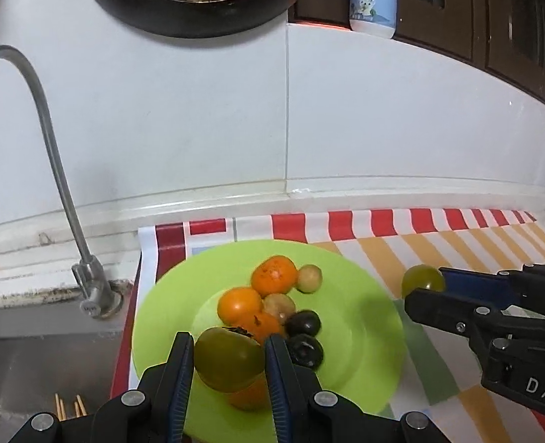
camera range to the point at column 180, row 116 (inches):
12
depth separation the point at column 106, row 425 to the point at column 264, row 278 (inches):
8
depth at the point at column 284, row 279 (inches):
10
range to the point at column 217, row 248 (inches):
12
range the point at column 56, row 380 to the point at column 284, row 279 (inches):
9
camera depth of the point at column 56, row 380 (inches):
8
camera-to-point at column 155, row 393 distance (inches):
3
